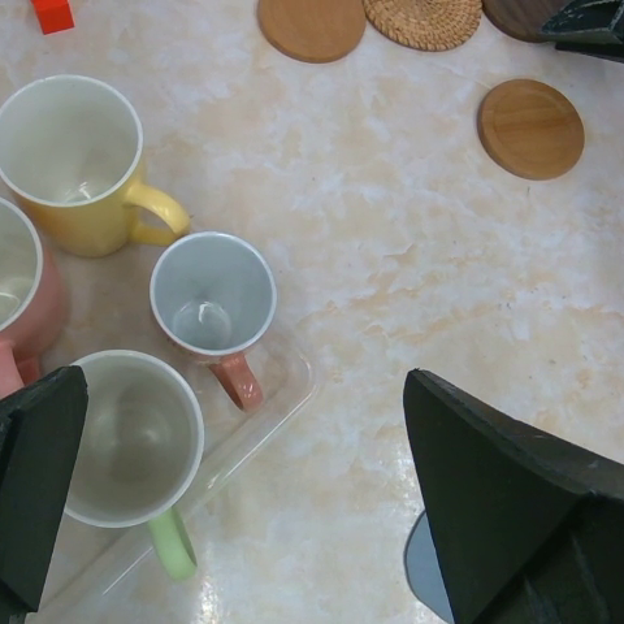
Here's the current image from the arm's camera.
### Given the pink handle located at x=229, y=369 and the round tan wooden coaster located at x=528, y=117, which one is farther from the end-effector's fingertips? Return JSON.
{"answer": "round tan wooden coaster"}

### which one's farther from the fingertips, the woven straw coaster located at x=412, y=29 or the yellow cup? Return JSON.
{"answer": "woven straw coaster"}

